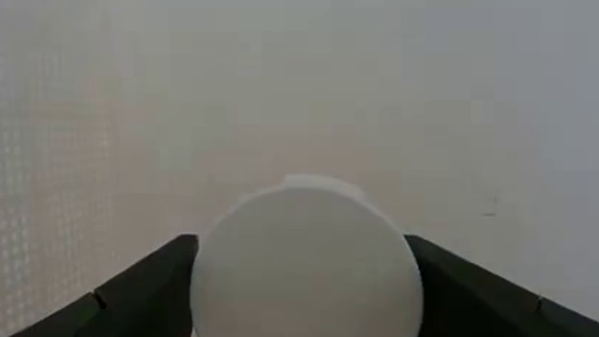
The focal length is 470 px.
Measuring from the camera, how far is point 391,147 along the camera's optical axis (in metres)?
0.165

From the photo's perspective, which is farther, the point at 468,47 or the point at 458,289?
the point at 468,47

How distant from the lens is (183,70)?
0.561 ft

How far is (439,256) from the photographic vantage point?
9.6cm

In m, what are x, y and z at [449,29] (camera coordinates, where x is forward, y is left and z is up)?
(0.161, -0.048, 0.045)

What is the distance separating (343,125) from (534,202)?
0.217ft

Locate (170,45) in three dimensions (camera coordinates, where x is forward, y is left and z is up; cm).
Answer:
(17.1, 4.8, 4.5)

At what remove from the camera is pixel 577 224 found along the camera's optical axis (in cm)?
16.1

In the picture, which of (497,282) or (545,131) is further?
(545,131)

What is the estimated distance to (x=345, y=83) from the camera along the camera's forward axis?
16.5cm

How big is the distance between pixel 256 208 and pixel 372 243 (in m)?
0.023

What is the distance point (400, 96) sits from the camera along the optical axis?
164 mm

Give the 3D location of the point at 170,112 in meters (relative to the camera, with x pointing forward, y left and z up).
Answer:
(0.173, 0.048, 0.021)

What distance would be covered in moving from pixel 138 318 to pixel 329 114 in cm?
11.3

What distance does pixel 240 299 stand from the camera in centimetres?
9.3

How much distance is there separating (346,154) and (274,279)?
0.268 ft

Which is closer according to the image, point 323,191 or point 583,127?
point 323,191

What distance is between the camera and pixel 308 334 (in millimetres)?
93

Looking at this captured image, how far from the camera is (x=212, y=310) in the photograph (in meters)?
0.093

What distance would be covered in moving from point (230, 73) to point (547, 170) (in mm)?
110

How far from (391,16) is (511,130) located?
0.176 ft
